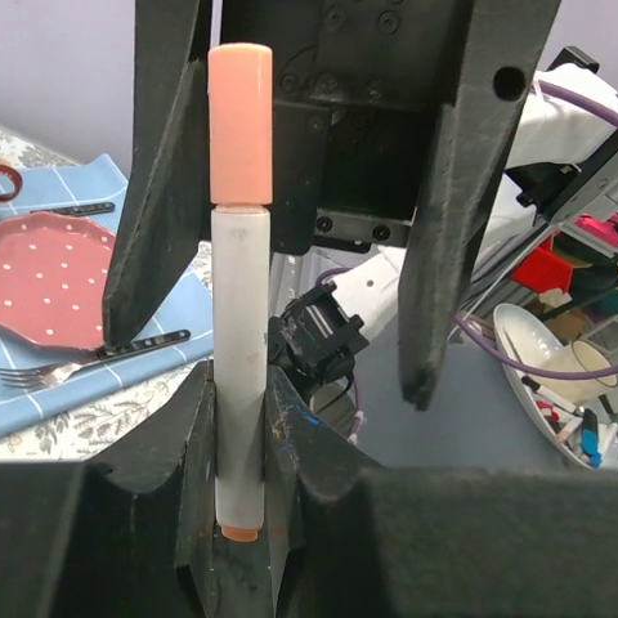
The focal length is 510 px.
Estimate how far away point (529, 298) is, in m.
1.037
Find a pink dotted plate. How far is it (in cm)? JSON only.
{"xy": [39, 267], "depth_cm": 55.5}
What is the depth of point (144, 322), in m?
0.127
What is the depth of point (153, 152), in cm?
12.3
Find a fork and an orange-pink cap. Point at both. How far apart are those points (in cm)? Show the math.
Fork: pixel (53, 374), depth ≈ 48.6 cm
Orange-pink cap: pixel (238, 65), depth ≈ 10.0 cm
Offset in the image plane ≈ 21.3 cm
Depth offset = 48.6 − 10.0 = 38.6 cm
Total distance = √(offset in the image plane² + depth offset²) = √(21.3² + 38.6²) = 44.1 cm
